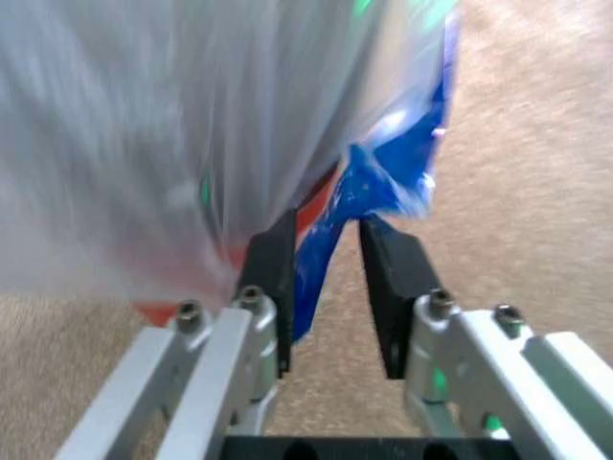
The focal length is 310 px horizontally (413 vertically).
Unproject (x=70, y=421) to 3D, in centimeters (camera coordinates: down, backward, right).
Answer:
(12.9, -28.7, -21.6)

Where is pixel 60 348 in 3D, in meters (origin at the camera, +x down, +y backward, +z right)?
(0.089, -0.324, -0.255)

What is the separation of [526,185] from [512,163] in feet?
0.09

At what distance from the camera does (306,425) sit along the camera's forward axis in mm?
260

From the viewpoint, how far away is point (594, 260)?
0.28m

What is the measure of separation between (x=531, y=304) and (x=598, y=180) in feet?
0.47

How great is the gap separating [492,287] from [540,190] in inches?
4.33

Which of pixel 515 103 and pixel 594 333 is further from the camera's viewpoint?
pixel 515 103

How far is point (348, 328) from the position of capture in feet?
0.96

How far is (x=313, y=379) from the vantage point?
10.86 inches

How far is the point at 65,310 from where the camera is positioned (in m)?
0.34

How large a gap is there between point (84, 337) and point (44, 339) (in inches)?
1.88

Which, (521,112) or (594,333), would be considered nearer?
(594,333)

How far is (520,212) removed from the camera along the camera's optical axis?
316mm

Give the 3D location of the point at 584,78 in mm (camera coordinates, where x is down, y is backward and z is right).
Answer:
(-147, -386, 352)

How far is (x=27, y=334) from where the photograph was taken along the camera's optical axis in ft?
1.11

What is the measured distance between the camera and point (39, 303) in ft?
1.16

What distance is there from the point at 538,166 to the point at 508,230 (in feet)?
0.26

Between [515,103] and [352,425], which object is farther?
[515,103]

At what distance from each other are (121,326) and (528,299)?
39.7cm

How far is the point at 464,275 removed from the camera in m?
0.30
